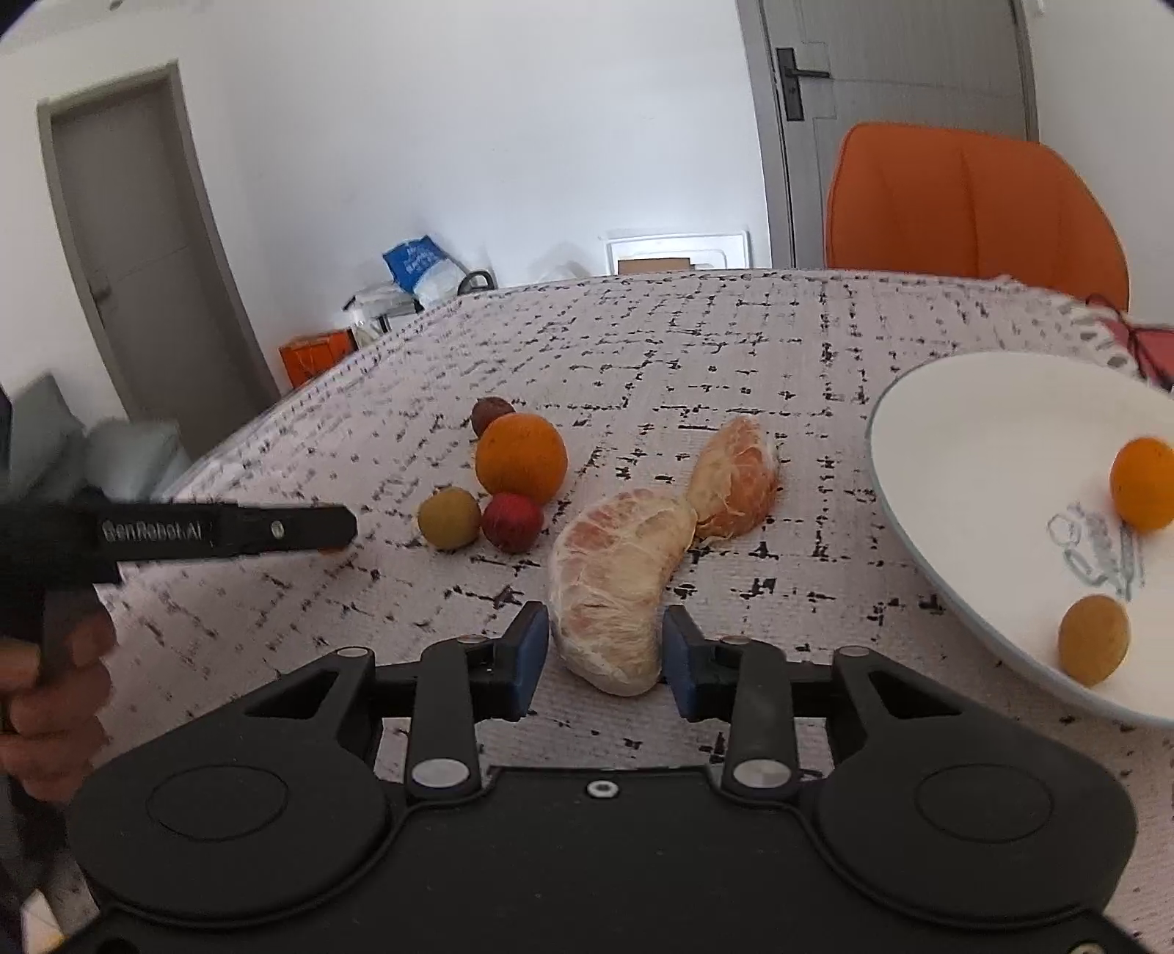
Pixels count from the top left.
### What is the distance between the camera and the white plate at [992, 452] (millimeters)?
Maybe 191 millimeters.

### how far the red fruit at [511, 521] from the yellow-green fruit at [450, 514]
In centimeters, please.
Close to 2.7 centimeters.

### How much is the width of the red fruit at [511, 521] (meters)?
Something like 0.023 meters.

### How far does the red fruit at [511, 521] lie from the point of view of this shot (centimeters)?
Estimated at 20.9 centimeters.

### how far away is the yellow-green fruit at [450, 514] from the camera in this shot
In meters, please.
Roughly 0.215 meters from the viewpoint.

